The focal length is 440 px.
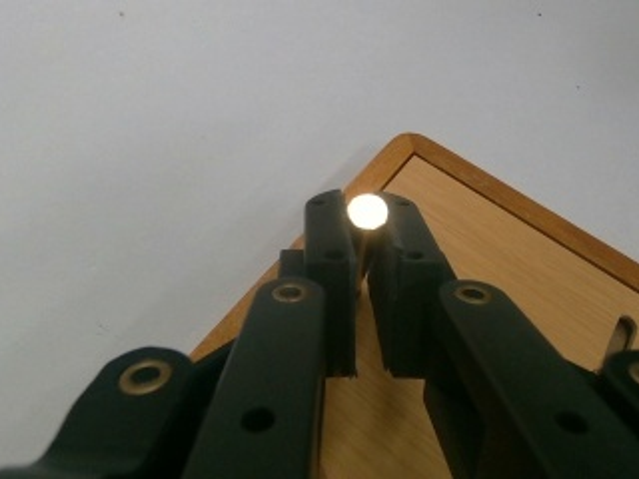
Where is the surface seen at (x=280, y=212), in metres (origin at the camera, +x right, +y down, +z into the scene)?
(-0.013, -0.009, 0.150)

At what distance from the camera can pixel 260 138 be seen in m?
0.166

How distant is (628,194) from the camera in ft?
0.552

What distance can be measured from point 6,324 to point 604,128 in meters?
0.233

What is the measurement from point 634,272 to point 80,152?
0.195m

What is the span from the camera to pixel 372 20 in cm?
20.9

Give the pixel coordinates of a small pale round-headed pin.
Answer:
[364,210]

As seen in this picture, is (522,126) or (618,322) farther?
(522,126)

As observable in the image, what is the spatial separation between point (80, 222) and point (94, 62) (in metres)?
0.079

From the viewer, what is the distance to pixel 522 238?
0.480 feet

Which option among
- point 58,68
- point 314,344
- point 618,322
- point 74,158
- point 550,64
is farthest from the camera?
point 550,64

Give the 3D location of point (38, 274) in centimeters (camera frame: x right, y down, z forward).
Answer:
(-8.5, 1.1, 13.2)

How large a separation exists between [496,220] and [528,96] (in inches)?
3.08

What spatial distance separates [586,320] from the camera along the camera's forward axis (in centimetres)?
12.9

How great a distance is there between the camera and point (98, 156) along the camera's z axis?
0.156 meters

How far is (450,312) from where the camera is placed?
0.229 ft

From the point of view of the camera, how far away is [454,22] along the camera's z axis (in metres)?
0.214

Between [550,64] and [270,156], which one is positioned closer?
[270,156]
